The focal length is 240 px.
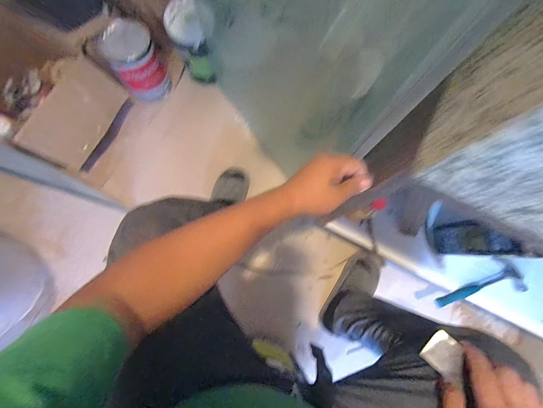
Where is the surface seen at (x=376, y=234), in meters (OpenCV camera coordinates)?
(0.306, 0.089, 0.697)

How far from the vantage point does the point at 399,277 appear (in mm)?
841

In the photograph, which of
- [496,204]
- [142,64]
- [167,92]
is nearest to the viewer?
[496,204]

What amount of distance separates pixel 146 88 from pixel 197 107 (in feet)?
0.708

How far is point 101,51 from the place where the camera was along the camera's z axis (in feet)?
2.690

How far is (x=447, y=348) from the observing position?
13.21 inches

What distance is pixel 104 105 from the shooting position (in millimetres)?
938

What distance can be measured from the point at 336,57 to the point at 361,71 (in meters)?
0.097

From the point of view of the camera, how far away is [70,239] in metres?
0.962

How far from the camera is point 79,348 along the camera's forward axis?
0.206 meters

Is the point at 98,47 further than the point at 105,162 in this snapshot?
No

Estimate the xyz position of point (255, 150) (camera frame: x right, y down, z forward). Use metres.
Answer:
(-0.068, -0.227, 1.019)

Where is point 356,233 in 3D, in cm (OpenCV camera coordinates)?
(24.9, 8.8, 70.5)

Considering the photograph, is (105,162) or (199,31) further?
(105,162)

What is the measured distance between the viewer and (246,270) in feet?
2.646

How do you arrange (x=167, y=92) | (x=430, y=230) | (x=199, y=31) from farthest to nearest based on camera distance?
1. (x=167, y=92)
2. (x=199, y=31)
3. (x=430, y=230)

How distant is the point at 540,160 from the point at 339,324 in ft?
2.213

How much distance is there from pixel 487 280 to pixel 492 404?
1.708 feet

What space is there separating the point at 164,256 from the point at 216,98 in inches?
32.08

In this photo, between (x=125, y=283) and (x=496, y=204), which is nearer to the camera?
(x=496, y=204)

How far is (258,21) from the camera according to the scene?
0.824m

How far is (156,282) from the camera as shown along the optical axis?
0.277 metres

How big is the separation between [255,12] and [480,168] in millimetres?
913
